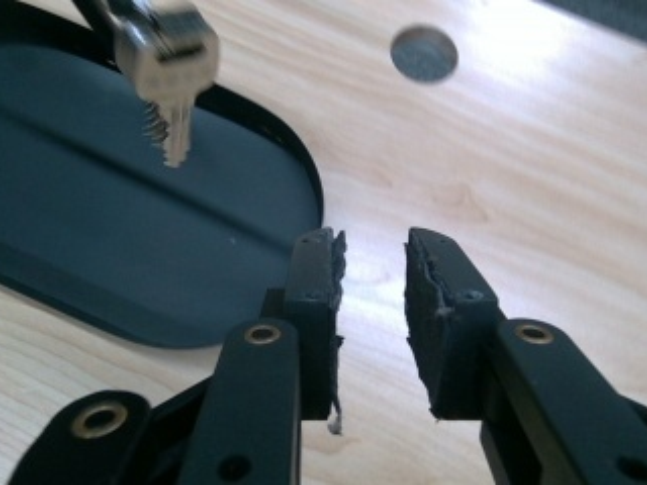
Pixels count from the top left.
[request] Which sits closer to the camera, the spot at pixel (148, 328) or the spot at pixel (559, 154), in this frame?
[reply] spot at pixel (148, 328)
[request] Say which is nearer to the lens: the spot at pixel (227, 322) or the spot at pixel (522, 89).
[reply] spot at pixel (227, 322)
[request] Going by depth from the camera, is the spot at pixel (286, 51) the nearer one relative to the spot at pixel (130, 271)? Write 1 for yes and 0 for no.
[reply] 0
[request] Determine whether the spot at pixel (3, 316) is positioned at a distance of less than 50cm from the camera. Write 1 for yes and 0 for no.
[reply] 1
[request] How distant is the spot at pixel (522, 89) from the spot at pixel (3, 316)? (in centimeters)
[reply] 36.5
